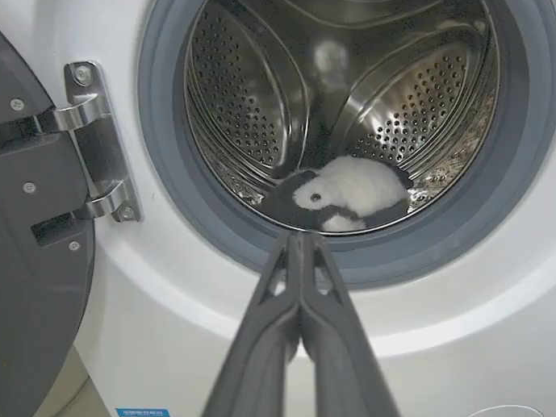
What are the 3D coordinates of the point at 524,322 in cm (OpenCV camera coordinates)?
(24.8, 11.6, 37.5)

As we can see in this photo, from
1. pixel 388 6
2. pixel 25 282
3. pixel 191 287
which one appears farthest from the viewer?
pixel 388 6

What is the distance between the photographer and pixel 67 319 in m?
0.339

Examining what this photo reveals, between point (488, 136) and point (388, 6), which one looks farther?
point (388, 6)

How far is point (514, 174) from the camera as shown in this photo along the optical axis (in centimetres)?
32.4

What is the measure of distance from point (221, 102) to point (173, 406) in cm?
49.3

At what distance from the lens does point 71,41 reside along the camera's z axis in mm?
311

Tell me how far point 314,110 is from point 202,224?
0.402 m

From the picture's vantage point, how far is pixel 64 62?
0.317 metres

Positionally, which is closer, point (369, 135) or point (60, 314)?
point (60, 314)

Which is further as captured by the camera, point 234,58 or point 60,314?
point 234,58

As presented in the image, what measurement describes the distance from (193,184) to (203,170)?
0.063 metres

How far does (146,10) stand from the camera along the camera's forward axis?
0.983 feet

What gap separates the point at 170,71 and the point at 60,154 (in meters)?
0.103

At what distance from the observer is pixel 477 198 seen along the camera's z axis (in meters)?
0.357

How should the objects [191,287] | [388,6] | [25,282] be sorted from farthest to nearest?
1. [388,6]
2. [191,287]
3. [25,282]

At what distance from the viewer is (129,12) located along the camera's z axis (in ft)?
0.985

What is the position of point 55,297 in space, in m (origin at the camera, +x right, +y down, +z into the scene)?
(-0.181, 0.073, 0.327)

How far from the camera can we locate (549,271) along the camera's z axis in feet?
1.169

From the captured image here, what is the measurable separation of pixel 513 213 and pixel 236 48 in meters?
0.515

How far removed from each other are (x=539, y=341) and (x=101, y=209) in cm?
44.7

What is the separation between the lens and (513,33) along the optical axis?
11.11 inches

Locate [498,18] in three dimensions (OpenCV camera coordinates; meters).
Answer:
(0.171, -0.149, 0.296)
